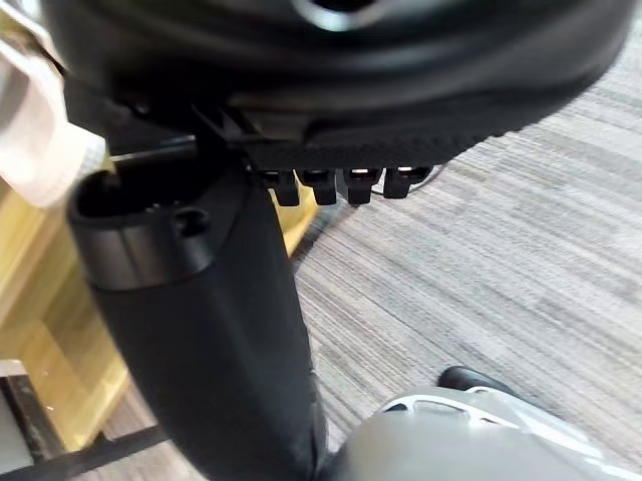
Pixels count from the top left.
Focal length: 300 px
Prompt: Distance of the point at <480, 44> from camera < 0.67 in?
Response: No

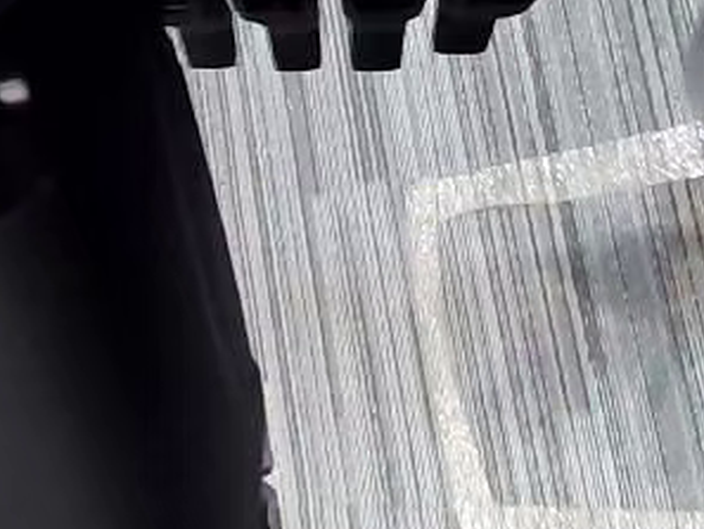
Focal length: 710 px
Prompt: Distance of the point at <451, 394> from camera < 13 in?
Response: No

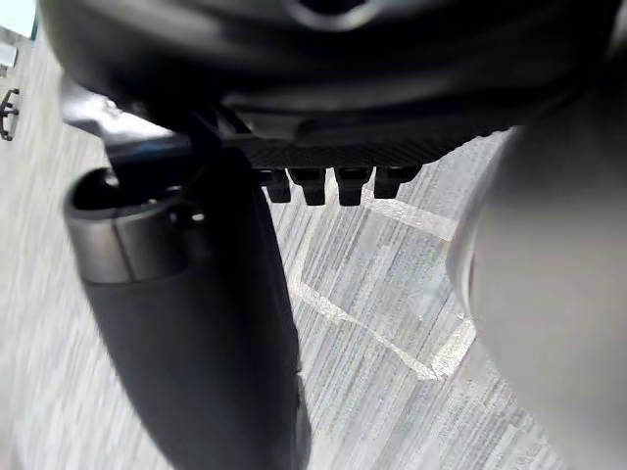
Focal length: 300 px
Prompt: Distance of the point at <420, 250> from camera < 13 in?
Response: No

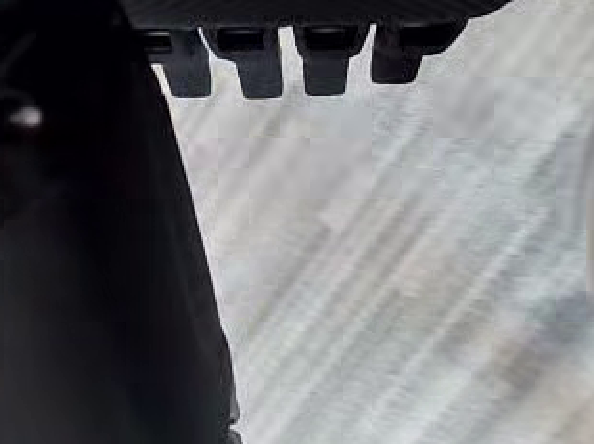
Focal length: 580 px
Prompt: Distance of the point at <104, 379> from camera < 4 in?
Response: Yes

